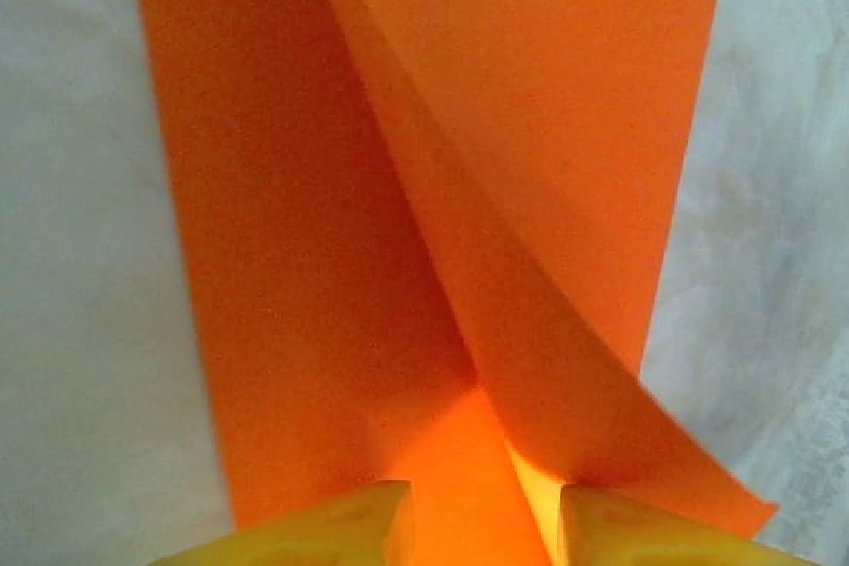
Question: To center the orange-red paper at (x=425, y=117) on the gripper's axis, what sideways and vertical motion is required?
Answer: Left: 0.8 cm; up: 5.8 cm.

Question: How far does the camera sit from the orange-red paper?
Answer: 7.9 cm.

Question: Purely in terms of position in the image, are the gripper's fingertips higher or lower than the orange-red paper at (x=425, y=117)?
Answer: Lower.

